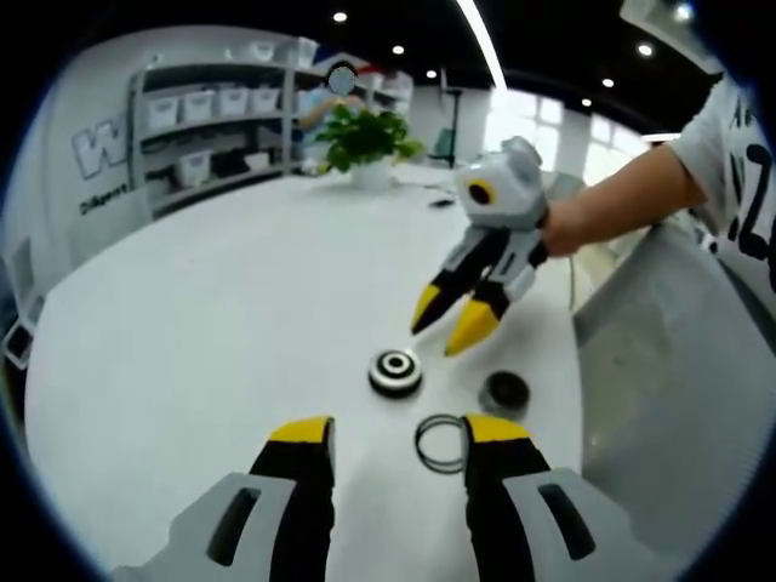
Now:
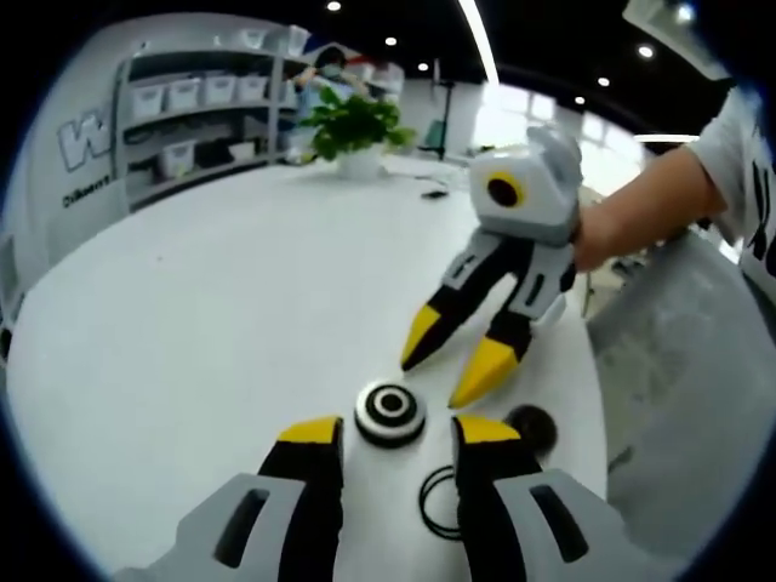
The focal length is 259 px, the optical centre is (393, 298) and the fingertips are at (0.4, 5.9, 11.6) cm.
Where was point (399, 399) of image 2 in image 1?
[402, 361]
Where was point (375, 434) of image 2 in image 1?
[382, 386]
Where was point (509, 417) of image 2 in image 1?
[489, 380]
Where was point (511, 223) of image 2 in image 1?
[488, 217]
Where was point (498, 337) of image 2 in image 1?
[479, 299]
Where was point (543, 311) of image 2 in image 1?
[513, 277]
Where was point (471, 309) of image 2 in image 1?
[465, 289]
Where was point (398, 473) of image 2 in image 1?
[400, 418]
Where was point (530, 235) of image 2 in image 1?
[504, 225]
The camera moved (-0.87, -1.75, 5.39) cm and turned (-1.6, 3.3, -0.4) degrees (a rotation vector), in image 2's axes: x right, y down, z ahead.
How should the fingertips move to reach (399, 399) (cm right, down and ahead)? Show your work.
Same point in image 1: (402, 361)
Lens distortion: too large to triangulate
Depth by eye ≈ 14.6 cm
Right of the camera ≈ 0.3 cm
Down from the camera ≈ 6.0 cm
From the fingertips = (right, down, depth) − fingertips = (0.3, 6.0, 14.6) − (0.4, 5.9, 11.6) = (-0.1, 0.1, 3.0) cm
Would closing now pinch that exact spot? no
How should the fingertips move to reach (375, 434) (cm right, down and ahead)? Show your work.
Same point in image 1: (382, 386)
Lens distortion: too large to triangulate
Depth by eye ≈ 12.9 cm
Right of the camera ≈ -1.0 cm
Down from the camera ≈ 7.5 cm
From the fingertips = (right, down, depth) − fingertips = (-1.0, 7.5, 12.9) − (0.4, 5.9, 11.6) = (-1.4, 1.6, 1.3) cm
Would closing now pinch that exact spot? maybe
